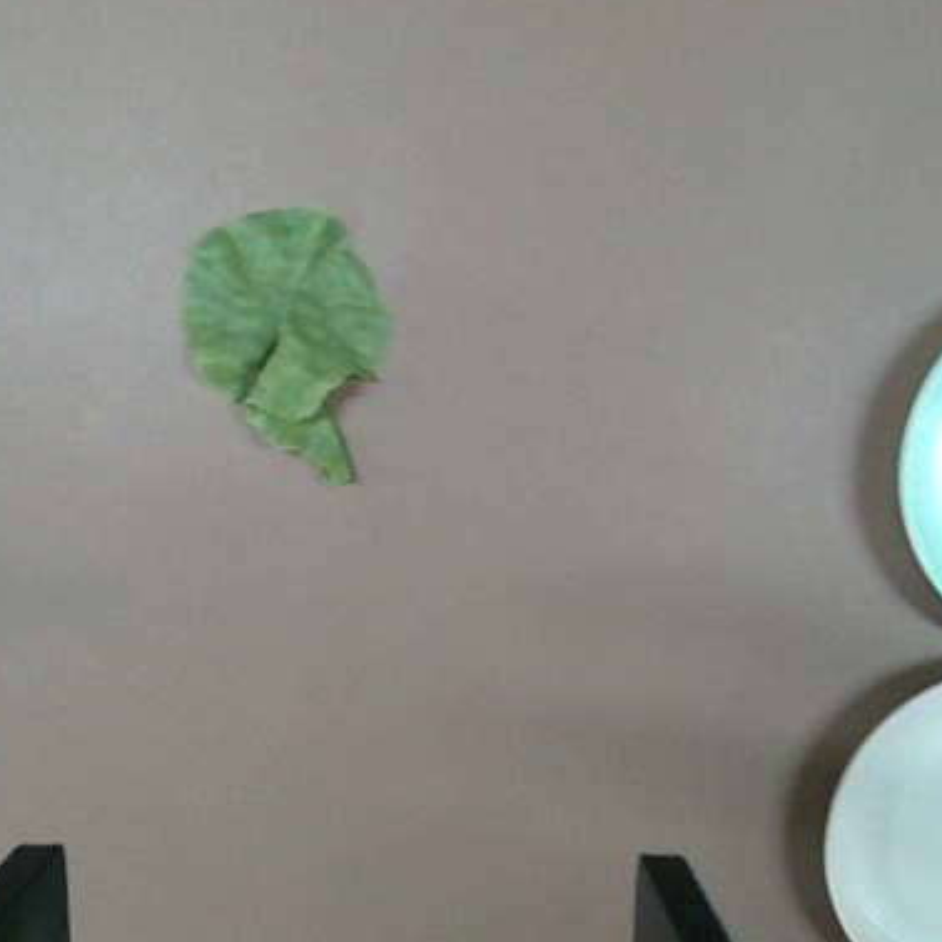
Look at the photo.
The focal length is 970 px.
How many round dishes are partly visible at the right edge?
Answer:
Two dishes
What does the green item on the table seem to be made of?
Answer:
It seems to be made of leafy plant material, real or imitation.
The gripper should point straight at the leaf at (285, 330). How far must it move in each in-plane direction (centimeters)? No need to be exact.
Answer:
6 to the left and 14 up
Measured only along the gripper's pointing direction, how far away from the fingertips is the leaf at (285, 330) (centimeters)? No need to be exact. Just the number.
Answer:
36
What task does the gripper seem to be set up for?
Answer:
Picking up a green leaf
